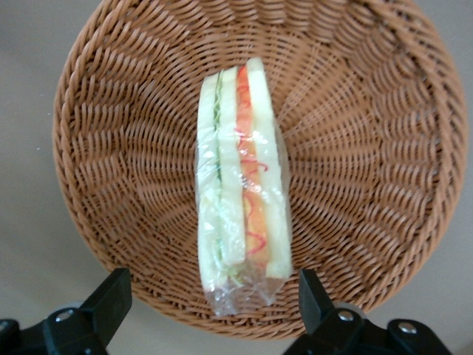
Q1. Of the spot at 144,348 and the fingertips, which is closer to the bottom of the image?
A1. The spot at 144,348.

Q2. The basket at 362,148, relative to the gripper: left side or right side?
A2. right

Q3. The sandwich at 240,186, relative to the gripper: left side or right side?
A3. right

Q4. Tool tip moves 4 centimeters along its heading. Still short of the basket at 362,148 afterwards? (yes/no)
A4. Yes.

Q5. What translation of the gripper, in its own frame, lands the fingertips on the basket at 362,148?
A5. 11.3 centimeters to the right, then 6.7 centimeters up, then 8.0 centimeters forward.

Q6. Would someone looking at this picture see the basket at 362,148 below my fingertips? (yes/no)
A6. No.

